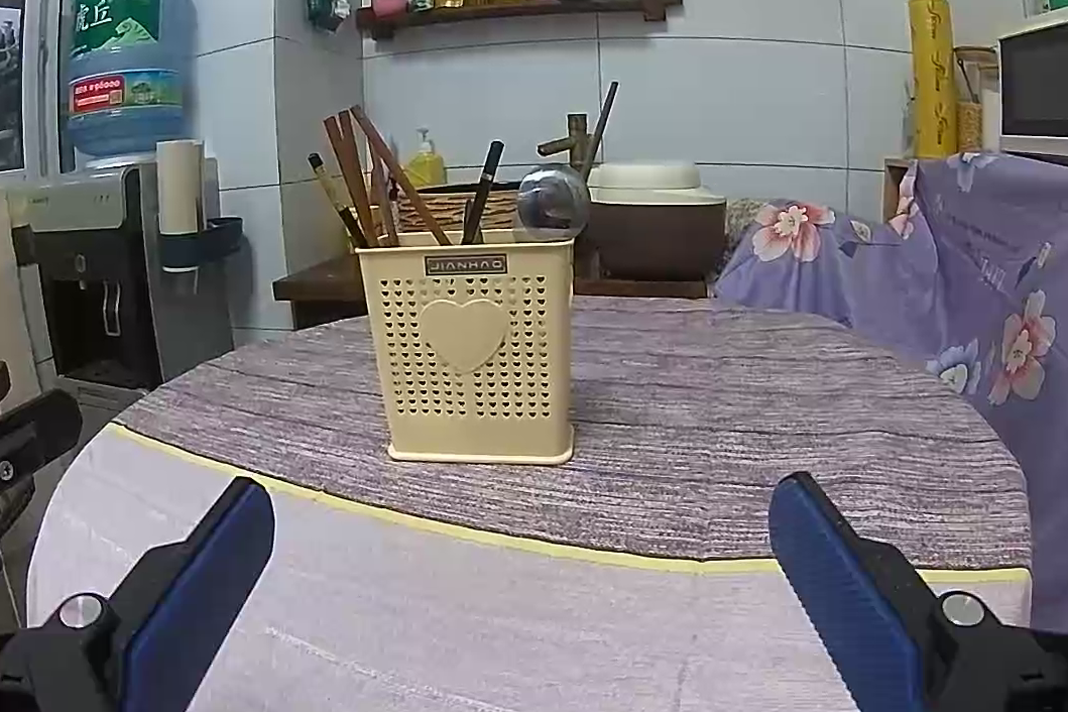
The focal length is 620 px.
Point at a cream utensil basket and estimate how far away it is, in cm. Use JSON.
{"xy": [471, 323], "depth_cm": 40.2}
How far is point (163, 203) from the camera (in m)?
0.964
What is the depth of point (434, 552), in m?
0.328
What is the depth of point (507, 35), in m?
1.390
